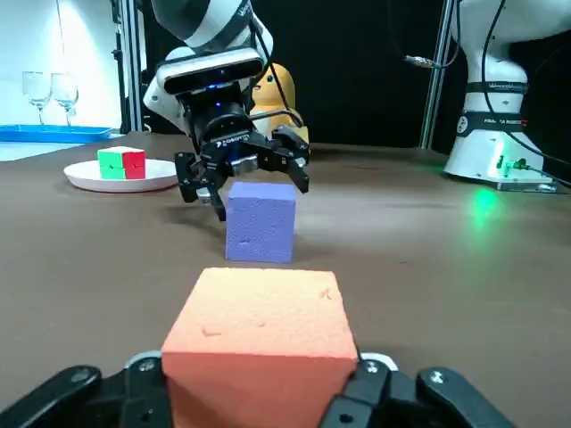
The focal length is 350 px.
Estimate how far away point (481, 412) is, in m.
0.084
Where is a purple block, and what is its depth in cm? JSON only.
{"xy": [260, 222], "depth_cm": 30.4}
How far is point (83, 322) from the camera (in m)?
0.217
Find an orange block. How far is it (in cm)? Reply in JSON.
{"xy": [260, 352], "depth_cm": 10.0}
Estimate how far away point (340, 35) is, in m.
1.292
